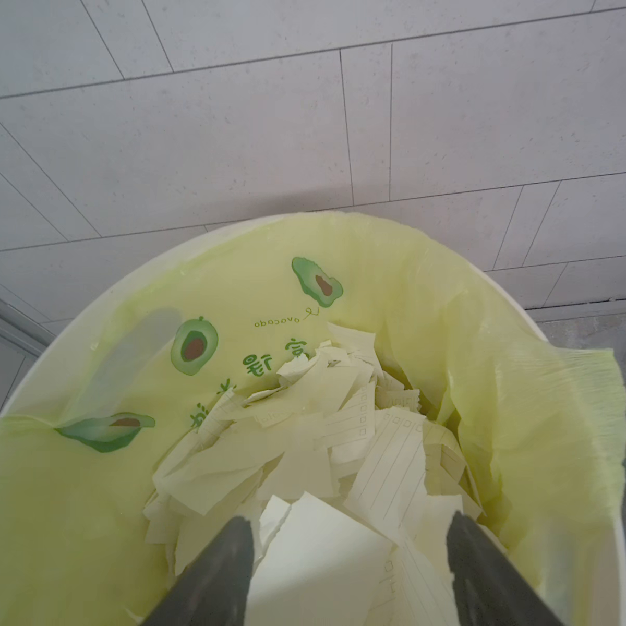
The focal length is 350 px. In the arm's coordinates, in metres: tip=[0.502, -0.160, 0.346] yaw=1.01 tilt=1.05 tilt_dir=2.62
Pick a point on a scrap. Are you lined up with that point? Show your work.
Scrap: at (326, 548)
Spot straight below the gripper: (366, 547)
Gap right in the picture ≈ -0.021 m
Gap up in the picture ≈ 0.000 m
Picture right, in the arm's axes = (cos(yaw), sin(yaw)) = (cos(1.01), sin(1.01)) = (0.532, 0.847)
Picture up, in the arm's axes = (-sin(yaw), cos(yaw)) = (-0.847, 0.532)
Move = gap right × picture right + gap up × picture up = -0.021 × (0.532, 0.847) + 0.000 × (-0.847, 0.532) = (-0.011, -0.018) m
New position = tip + move = (0.502, -0.160) + (-0.011, -0.018) = (0.491, -0.178) m
Distance to move = √((-0.011)² + (-0.018)²) = 0.021 m
Lined up (within 0.02 m)? 0.021 ≥ 0.02, so no
